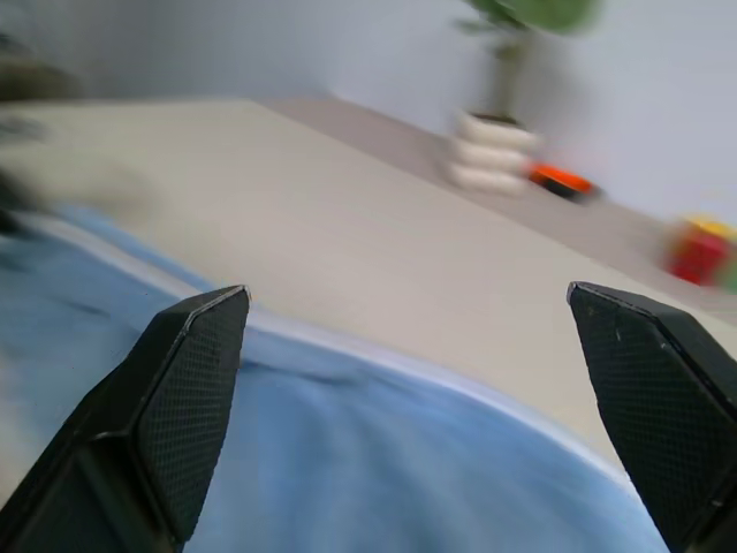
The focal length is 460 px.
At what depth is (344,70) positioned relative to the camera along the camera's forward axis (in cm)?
80.7

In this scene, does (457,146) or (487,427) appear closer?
(487,427)

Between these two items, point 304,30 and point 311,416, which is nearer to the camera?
point 311,416

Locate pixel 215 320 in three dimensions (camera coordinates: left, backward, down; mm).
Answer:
(27, -82, 8)

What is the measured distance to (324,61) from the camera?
0.822 meters

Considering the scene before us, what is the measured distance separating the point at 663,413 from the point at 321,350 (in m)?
0.203

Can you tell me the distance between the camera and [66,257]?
11.36 inches

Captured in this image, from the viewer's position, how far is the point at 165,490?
62 mm

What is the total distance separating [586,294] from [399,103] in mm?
741

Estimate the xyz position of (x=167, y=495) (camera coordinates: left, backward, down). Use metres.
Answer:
(0.028, -0.063, 0.031)

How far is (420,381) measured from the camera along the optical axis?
9.89 inches

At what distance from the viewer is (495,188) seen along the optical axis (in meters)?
0.565

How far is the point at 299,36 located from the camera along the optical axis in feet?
2.731

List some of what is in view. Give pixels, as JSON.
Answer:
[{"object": "potted plant", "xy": [502, 138]}]

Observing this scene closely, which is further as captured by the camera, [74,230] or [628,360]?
[74,230]

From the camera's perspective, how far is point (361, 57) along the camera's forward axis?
786mm

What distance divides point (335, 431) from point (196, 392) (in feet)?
0.489

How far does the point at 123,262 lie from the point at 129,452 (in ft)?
0.880
